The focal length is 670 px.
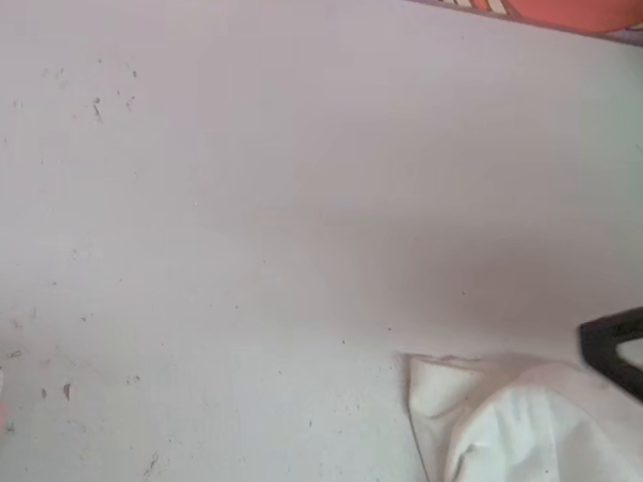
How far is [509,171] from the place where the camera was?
0.60 metres

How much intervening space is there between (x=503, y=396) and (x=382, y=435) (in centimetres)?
7.0

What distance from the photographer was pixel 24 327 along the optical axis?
1.177 ft

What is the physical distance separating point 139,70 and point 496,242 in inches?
11.67

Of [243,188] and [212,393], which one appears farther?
[243,188]

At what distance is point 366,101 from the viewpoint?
1.900 feet

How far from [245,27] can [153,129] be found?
0.15 metres

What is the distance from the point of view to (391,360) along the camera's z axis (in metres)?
0.45

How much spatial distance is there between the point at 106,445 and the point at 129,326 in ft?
0.22

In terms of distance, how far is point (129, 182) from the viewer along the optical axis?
43.9 centimetres

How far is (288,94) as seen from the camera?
54.8cm

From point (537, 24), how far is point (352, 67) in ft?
0.99

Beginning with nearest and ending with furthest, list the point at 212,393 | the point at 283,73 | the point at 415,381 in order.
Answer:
1. the point at 212,393
2. the point at 415,381
3. the point at 283,73

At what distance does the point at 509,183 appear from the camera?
0.59m

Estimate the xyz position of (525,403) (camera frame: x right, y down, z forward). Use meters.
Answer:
(0.106, 0.082, 0.414)

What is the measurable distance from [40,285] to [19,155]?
3.75 inches

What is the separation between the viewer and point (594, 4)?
78.9cm

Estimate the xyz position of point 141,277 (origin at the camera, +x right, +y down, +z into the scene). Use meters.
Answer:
(-0.113, 0.021, 0.406)

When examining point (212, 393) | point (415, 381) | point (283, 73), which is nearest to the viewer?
point (212, 393)

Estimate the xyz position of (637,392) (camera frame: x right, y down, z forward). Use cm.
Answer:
(10.9, 4.9, 28.0)

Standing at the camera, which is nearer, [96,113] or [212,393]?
[212,393]

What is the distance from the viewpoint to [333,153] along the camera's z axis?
1.740ft
